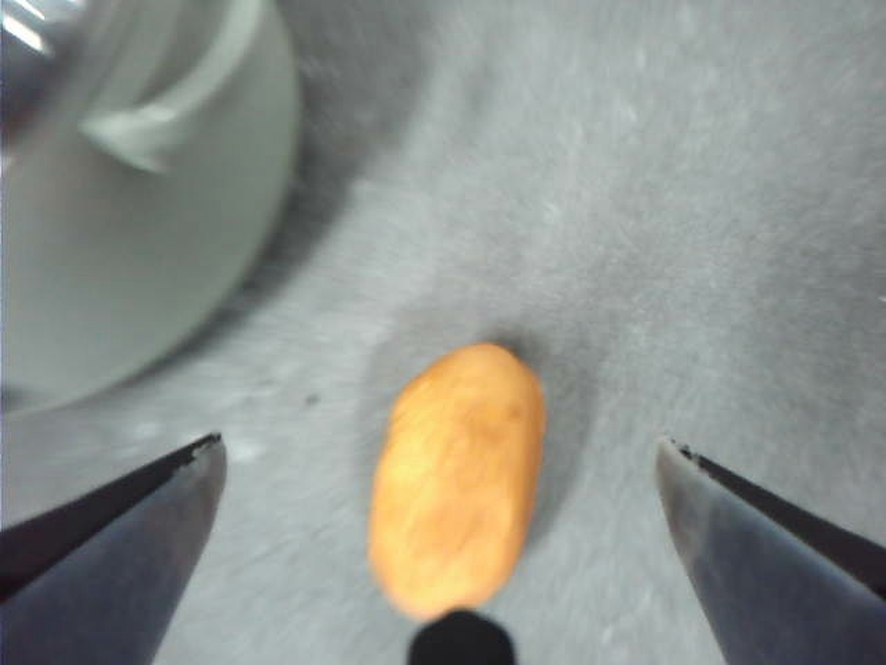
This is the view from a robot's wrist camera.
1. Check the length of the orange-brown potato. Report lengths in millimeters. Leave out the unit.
90
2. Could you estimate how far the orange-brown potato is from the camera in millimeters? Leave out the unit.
194
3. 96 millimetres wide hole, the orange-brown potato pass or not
yes
